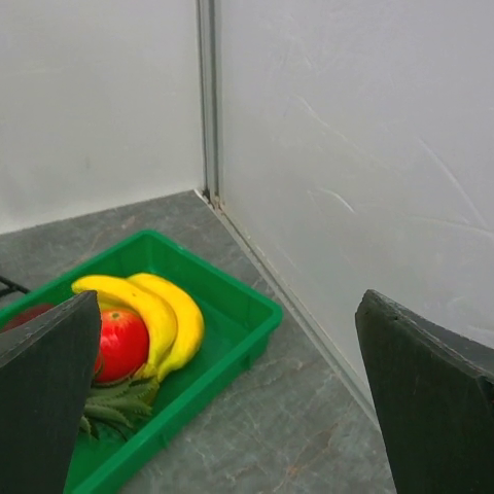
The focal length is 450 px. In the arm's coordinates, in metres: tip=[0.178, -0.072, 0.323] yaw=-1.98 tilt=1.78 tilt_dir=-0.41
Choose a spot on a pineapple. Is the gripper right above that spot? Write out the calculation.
Pineapple: at (114, 409)
Where the gripper would land: below the picture
Gap right in the picture: about -0.104 m
Gap up in the picture: about 0.112 m
Picture right, in the arm's axes = (cos(yaw), sin(yaw)) = (cos(-1.98), sin(-1.98)) = (-0.398, -0.917)
Picture up, in the arm's axes = (-sin(yaw), cos(yaw)) = (0.917, -0.398)
Move = gap right * picture right + gap up * picture up = -0.104 * (-0.398, -0.917) + 0.112 * (0.917, -0.398) = (0.144, 0.051) m
Goal = tip + move = (0.178, -0.072) + (0.144, 0.051) = (0.322, -0.021) m
Length of the move = sqrt(0.144^2 + 0.051^2) = 0.153 m
Lined up (within 0.02 m)? 0.153 >= 0.02, so no
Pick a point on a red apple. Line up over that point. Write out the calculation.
Red apple: at (124, 347)
Where the gripper would land: below the picture
Gap right in the picture: about -0.110 m
Gap up in the picture: about 0.183 m
Picture right, in the arm's axes = (cos(yaw), sin(yaw)) = (cos(-1.98), sin(-1.98)) = (-0.398, -0.917)
Picture up, in the arm's axes = (-sin(yaw), cos(yaw)) = (0.917, -0.398)
Move = gap right * picture right + gap up * picture up = -0.110 * (-0.398, -0.917) + 0.183 * (0.917, -0.398) = (0.212, 0.028) m
Goal = tip + move = (0.178, -0.072) + (0.212, 0.028) = (0.390, -0.044) m
Length of the move = sqrt(0.212^2 + 0.028^2) = 0.214 m
Already lined up (within 0.02 m)? 0.214 >= 0.02, so no
